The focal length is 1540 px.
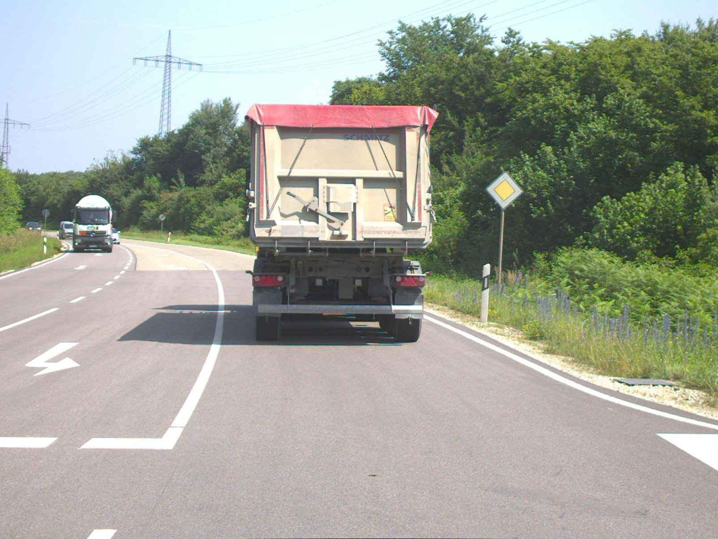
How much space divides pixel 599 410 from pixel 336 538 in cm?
668

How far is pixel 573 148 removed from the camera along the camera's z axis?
5353 centimetres

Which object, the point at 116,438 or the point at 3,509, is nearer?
the point at 3,509

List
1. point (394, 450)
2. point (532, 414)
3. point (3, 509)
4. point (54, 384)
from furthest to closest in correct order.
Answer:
point (54, 384), point (532, 414), point (394, 450), point (3, 509)

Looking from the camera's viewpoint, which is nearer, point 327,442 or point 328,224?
point 327,442

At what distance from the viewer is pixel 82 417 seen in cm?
1325

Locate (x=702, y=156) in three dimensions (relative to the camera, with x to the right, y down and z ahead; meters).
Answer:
(10.64, -3.47, 47.62)

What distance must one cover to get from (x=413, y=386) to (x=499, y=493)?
22.2ft

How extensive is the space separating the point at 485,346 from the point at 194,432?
10392 millimetres

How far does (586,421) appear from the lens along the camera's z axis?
530 inches

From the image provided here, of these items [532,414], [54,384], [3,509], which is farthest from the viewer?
[54,384]

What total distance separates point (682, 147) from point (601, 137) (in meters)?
4.96

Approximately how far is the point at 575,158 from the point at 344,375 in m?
35.0

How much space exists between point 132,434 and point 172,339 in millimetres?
10823

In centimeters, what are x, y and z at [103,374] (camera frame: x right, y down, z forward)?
(-287, 117, 1731)

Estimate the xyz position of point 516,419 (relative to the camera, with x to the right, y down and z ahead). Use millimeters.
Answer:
(1382, 1310, 13522)

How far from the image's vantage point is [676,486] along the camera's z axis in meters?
10.0

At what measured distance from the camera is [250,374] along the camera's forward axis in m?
17.4

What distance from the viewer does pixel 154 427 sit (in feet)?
41.5

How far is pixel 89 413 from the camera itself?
13567 mm

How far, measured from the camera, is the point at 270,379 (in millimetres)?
16811

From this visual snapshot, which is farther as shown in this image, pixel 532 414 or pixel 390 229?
pixel 390 229

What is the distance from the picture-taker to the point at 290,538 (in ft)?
26.5
